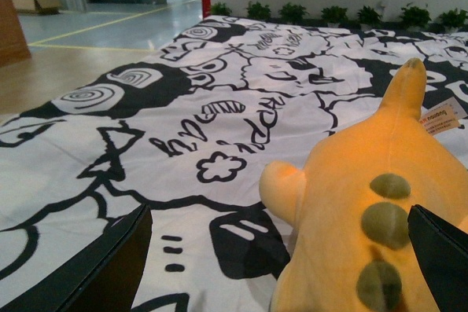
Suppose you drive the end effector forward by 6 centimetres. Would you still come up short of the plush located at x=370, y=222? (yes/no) No
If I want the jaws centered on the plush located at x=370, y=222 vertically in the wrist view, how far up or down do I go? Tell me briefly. 3.2 centimetres down.
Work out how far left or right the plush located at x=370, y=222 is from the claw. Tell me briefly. Something like 4.6 centimetres right.
